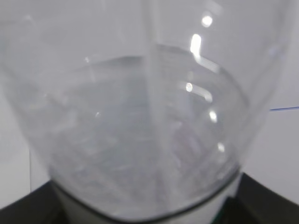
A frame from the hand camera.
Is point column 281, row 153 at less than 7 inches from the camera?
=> no
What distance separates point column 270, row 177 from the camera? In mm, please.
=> about 246 millimetres
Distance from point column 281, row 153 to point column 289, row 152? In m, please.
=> about 0.008 metres
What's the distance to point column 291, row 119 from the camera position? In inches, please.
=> about 10.2 inches
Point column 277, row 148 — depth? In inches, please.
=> about 9.9 inches
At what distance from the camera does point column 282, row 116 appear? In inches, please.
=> about 10.4 inches
